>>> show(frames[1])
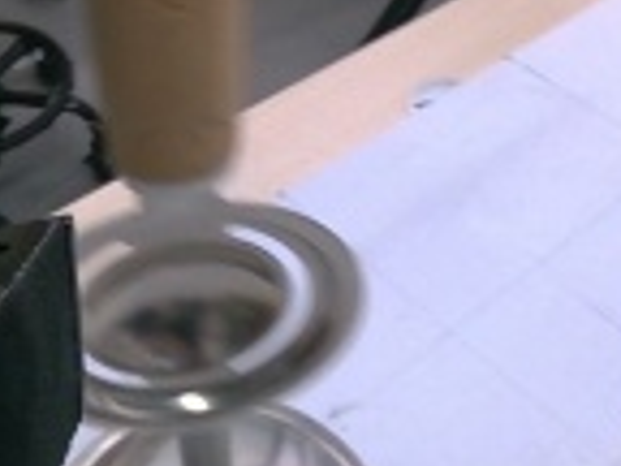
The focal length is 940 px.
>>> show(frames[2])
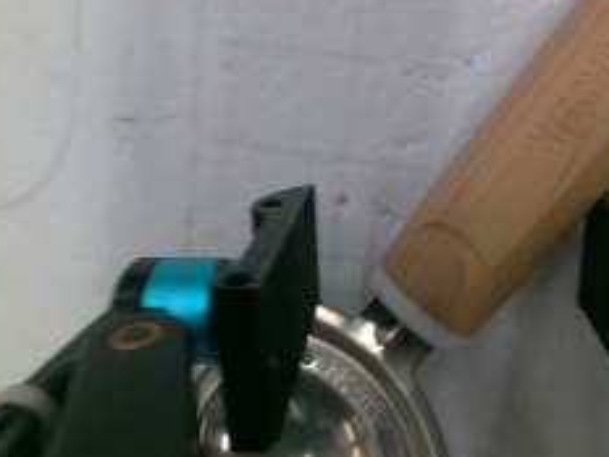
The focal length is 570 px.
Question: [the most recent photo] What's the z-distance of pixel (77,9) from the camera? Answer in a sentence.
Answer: That's 11.8 cm.

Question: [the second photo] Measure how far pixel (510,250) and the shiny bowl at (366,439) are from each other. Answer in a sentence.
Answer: I'd say 4.2 cm.

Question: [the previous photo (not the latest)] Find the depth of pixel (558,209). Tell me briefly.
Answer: About 53.9 cm from the camera.

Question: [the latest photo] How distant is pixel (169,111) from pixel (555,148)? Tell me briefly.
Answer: About 7.5 cm apart.

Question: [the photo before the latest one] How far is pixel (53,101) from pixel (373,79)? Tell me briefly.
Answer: Best guess: 86.9 cm.

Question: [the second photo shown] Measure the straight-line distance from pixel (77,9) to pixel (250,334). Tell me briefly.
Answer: Somewhere around 8.2 cm.

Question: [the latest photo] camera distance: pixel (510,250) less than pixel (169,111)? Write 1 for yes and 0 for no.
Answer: 1

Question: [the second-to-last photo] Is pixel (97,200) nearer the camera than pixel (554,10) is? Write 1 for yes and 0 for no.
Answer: 1

